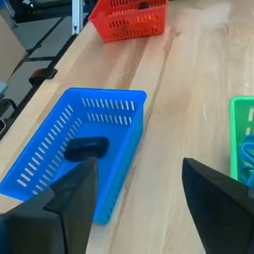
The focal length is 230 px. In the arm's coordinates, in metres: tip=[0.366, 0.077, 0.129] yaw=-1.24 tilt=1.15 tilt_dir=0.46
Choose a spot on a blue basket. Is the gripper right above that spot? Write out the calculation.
Blue basket: at (46, 166)
Spot straight below the gripper: (173, 248)
Error right in the picture ≈ -0.132 m
Error up in the picture ≈ 0.094 m
Picture right, in the arm's axes = (cos(yaw), sin(yaw)) = (cos(-1.24), sin(-1.24)) = (0.325, -0.946)
Picture up, in the arm's axes = (-sin(yaw), cos(yaw)) = (0.946, 0.325)
Move = error right × picture right + error up × picture up = -0.132 × (0.325, -0.946) + 0.094 × (0.946, 0.325) = (0.046, 0.155) m
New position = tip + move = (0.366, 0.077) + (0.046, 0.155) = (0.412, 0.232) m
Length of the move = √(0.046² + 0.155²) = 0.162 m
Lined up (within 0.02 m)? 0.162 ≥ 0.02, so no
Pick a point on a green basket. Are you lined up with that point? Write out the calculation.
Green basket: at (247, 112)
Spot straight below the gripper: (173, 248)
Error right in the picture ≈ 0.094 m
Error up in the picture ≈ 0.101 m
Picture right, in the arm's axes = (cos(yaw), sin(yaw)) = (cos(-1.24), sin(-1.24)) = (0.325, -0.946)
Picture up, in the arm's axes = (-sin(yaw), cos(yaw)) = (0.946, 0.325)
Move = error right × picture right + error up × picture up = 0.094 × (0.325, -0.946) + 0.101 × (0.946, 0.325) = (0.126, -0.056) m
New position = tip + move = (0.366, 0.077) + (0.126, -0.056) = (0.492, 0.021) m
Length of the move = √(0.126² + (-0.056)²) = 0.138 m
Lined up (within 0.02 m)? 0.138 ≥ 0.02, so no
